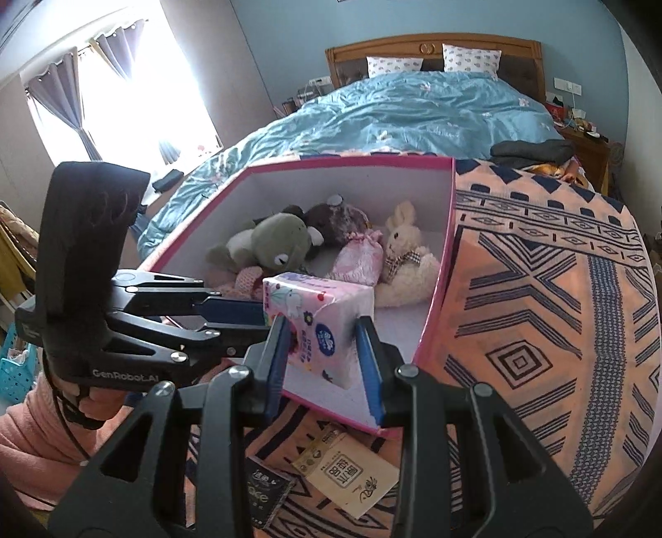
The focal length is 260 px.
**point 496,84 or point 145,106 nearer to camera
Reply in plain English.**
Point 496,84, it seems.

**please estimate depth for point 221,382
Reply in plain English.**
About 0.071 metres from the camera.

**quick q: point 149,159 farther from cam than point 415,230?**
yes

**Depth to point 220,338, please. Reply in plain English.**
Looks like 0.119 metres.

**Please report the distance between the lens and point 128,159. Reply in plain English.**
Looks like 1.674 metres.

**How far is point 415,230 to point 149,159? Reply in plain English.**
Approximately 2.510 metres.

**What distance is there between point 145,106 and point 221,382? Reply in plain English.**
That's roughly 2.596 metres.

**Measure how far point 220,338 and point 128,159 are from each other. Reply in plain English.**
They're about 2.475 metres apart.

